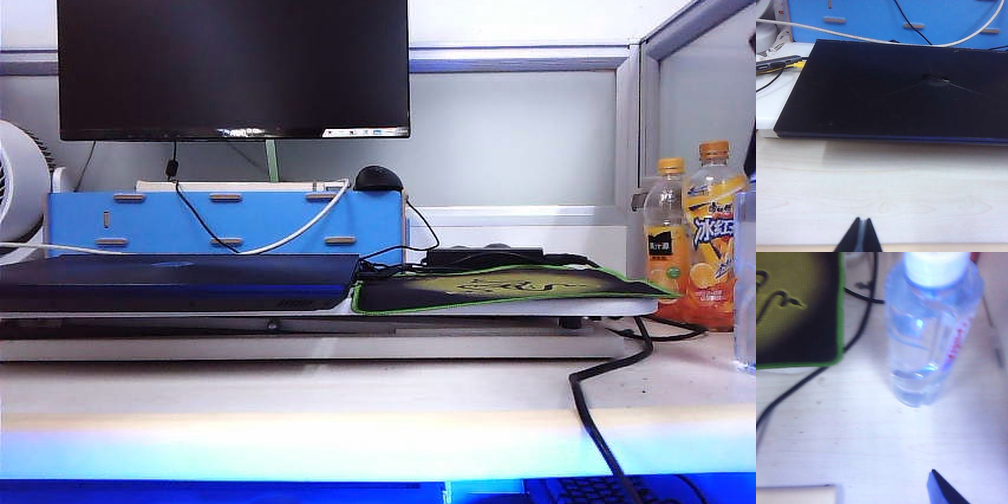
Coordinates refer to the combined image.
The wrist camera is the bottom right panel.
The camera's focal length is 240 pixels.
| the white cap @ (935, 264) offset from the gripper tips along pointing direction | 6 centimeters. |
| the white cap @ (935, 264) alignment move from the tool axis | Right by 4 centimeters and up by 7 centimeters. |
